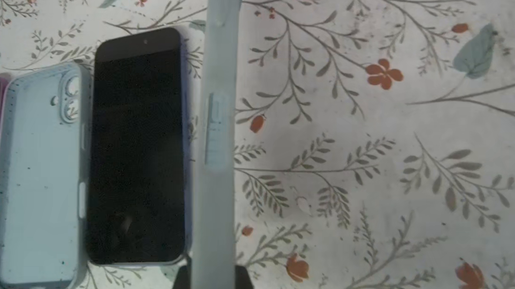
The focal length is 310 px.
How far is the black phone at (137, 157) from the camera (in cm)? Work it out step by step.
Physical size ≈ 14.6 cm
Opposite edges: (136, 264), (140, 34)
Apparent size = sqrt((140 - 136)^2 + (264 - 34)^2) = 230 px
Distance = focal length * physical size / apparent size = 310 * 14.6 / 230 = 19.7 cm
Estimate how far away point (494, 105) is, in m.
0.167
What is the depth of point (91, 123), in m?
0.225
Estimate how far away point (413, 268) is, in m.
0.158
